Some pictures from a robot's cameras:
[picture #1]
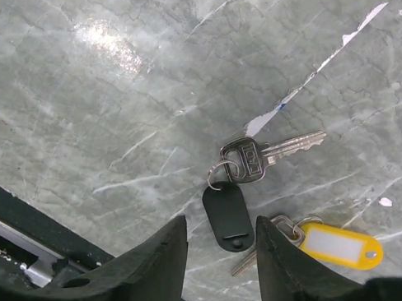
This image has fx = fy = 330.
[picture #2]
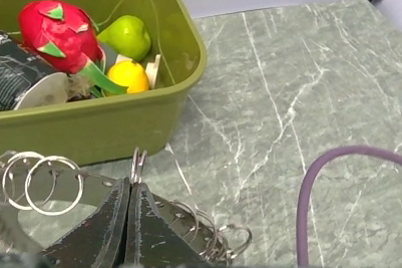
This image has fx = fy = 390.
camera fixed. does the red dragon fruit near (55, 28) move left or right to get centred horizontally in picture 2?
right
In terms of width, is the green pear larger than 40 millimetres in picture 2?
yep
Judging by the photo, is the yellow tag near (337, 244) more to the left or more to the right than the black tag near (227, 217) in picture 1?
right
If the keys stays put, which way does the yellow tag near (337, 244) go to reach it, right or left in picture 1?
left
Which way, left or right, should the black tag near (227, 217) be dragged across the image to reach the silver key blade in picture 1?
right
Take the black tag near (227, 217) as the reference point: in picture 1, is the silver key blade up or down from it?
up
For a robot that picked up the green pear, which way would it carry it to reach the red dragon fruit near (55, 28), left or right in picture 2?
left
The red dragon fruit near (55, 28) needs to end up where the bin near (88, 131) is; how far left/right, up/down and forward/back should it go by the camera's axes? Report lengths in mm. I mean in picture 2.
right: 47, then down: 133, then back: 24
